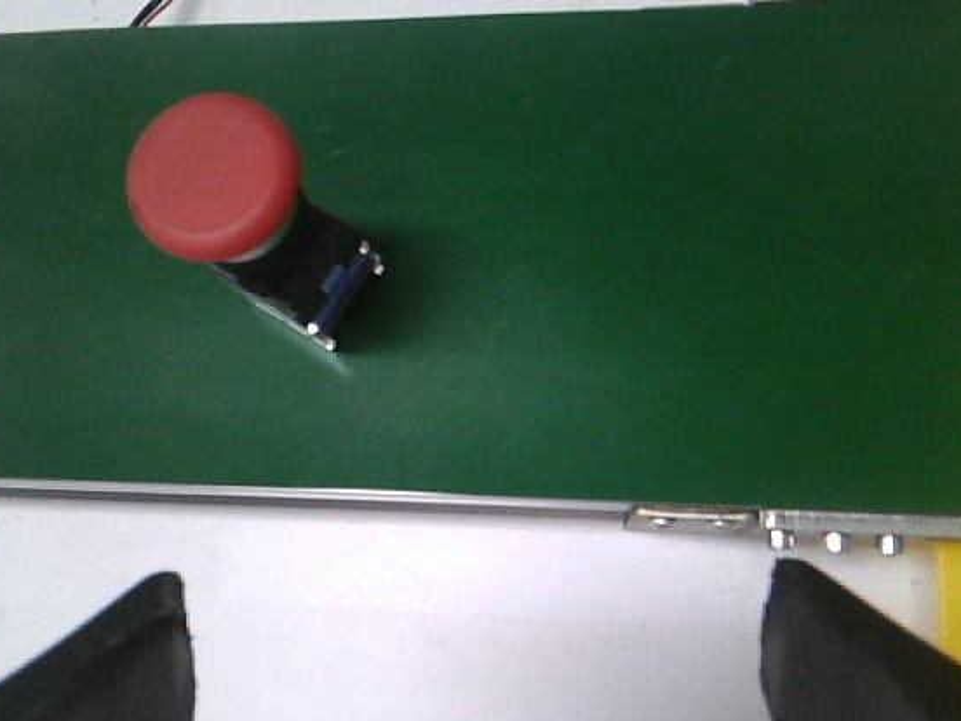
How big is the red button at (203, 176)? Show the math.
Real span ≈ 3.5 cm
Edges: (127, 176), (300, 176)
Apparent span = 300 - 127 = 173 px
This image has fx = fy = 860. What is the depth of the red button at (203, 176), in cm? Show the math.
Depth = focal length · real span / apparent span = 860 · 3.5 / 173 = 17.4 cm
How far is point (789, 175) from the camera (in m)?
0.245
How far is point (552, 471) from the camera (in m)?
0.236
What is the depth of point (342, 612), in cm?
30.2
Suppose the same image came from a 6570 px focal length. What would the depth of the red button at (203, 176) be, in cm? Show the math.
Depth = focal length · real span / apparent span = 6570 · 3.5 / 173 = 132.9 cm
